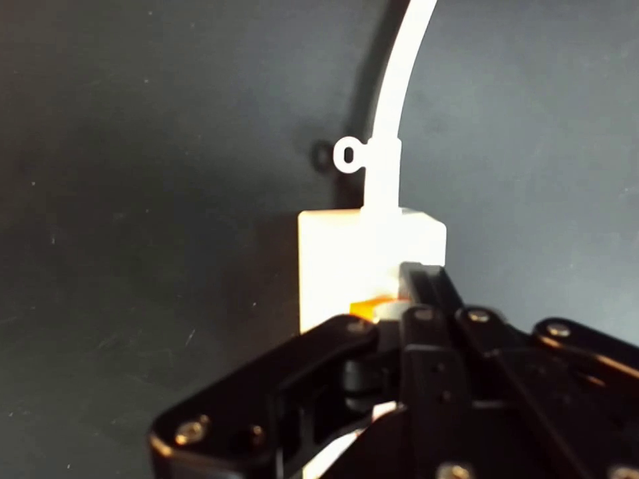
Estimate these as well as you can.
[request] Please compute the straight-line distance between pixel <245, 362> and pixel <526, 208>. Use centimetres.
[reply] 14.7 cm
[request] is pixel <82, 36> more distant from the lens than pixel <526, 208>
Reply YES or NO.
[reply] NO
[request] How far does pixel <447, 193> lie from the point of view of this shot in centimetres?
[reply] 21.6 cm from the camera.
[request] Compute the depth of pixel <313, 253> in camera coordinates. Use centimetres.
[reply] Close to 18.3 cm.
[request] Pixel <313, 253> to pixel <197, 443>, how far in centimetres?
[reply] That's roughly 10.6 cm.
